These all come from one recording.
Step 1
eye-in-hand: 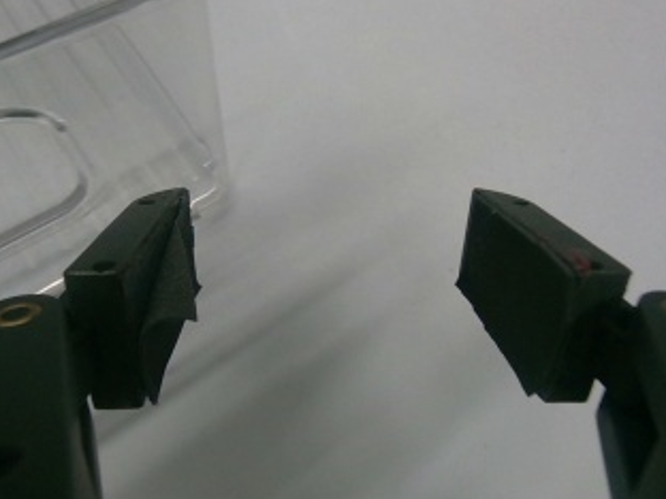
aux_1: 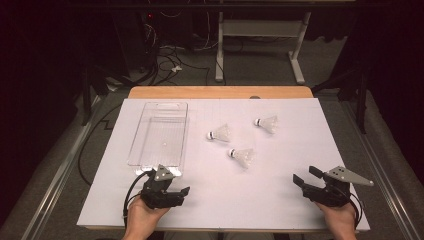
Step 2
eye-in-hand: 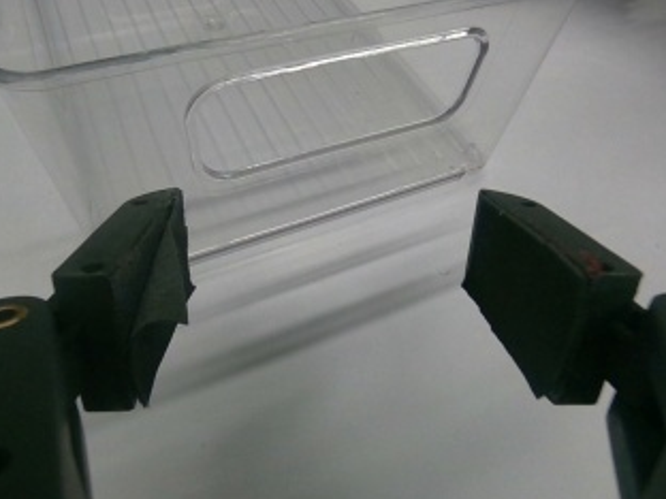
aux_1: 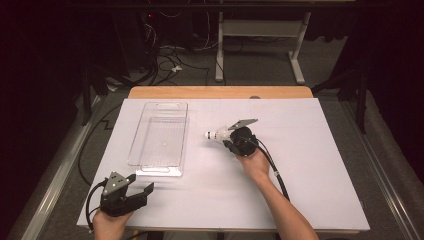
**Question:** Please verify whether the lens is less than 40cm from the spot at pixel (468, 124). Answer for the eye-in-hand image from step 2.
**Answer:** Yes.

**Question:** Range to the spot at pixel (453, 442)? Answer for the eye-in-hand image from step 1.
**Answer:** 12.9cm.

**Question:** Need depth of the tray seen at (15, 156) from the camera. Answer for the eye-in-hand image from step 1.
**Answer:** That's 14.0cm.

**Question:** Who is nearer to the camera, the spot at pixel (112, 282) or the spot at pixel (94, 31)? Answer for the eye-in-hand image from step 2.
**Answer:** The spot at pixel (112, 282), by the look of it.

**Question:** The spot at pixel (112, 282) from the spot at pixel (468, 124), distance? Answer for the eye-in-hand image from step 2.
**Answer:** I get 13.6cm.

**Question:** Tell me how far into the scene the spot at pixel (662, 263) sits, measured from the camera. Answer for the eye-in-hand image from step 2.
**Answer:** It's roughly 18.3cm from the lens.

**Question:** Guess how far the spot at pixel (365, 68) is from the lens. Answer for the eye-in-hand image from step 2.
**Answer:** Looks like 22.4cm.

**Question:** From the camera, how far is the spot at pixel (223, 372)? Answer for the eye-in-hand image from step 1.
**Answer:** I'd say 12.7cm.

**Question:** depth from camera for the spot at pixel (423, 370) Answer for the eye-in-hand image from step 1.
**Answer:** Close to 13.5cm.

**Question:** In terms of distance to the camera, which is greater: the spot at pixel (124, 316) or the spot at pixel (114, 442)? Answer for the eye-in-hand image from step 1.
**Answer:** The spot at pixel (114, 442) is further away.

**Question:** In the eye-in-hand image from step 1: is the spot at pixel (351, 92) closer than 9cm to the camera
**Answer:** No.

